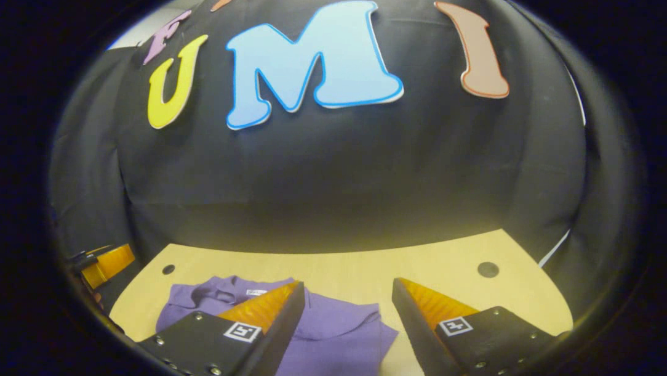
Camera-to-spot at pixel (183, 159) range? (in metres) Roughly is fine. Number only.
0.42
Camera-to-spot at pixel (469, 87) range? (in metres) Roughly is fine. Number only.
0.27
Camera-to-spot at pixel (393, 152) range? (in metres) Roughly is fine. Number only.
0.35
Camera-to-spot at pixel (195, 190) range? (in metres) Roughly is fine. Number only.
0.45
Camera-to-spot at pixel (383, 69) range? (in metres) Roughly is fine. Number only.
0.28
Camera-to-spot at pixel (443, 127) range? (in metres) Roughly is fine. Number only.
0.32
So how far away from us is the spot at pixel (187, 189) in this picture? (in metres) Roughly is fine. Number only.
0.46
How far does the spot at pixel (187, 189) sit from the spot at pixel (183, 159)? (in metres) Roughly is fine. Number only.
0.10
